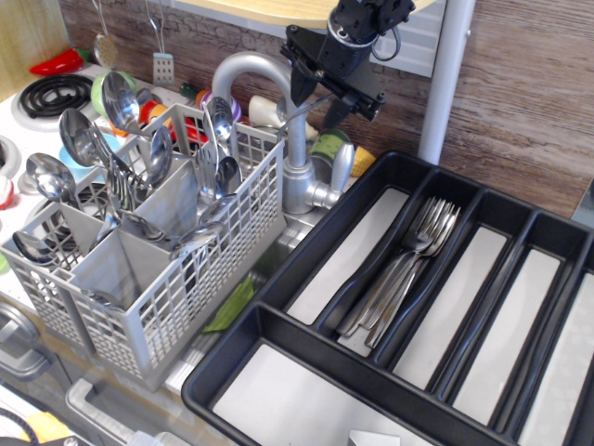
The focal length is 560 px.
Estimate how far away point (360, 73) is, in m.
0.469
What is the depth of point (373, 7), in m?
0.393
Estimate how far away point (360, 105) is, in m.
0.479
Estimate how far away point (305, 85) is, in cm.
50.3
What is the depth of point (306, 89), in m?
0.517
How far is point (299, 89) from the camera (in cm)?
50.0
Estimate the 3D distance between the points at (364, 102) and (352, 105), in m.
0.010
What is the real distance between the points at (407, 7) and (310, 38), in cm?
9.3
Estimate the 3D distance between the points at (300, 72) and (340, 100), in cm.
4.3
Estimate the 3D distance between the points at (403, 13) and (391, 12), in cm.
2.0
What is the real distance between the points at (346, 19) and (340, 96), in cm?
7.5
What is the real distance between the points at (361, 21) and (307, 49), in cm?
7.3
